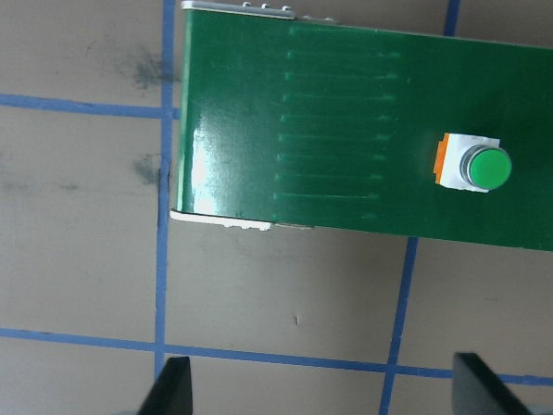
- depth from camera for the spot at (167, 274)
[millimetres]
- About 427 millimetres.
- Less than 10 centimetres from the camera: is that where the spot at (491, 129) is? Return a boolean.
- False
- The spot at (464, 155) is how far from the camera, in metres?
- Approximately 0.296 metres.
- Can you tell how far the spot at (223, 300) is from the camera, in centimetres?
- I'd say 43.0 centimetres.
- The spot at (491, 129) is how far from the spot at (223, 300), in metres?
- Best guess: 0.286 metres.
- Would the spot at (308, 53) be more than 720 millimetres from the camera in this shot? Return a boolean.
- False
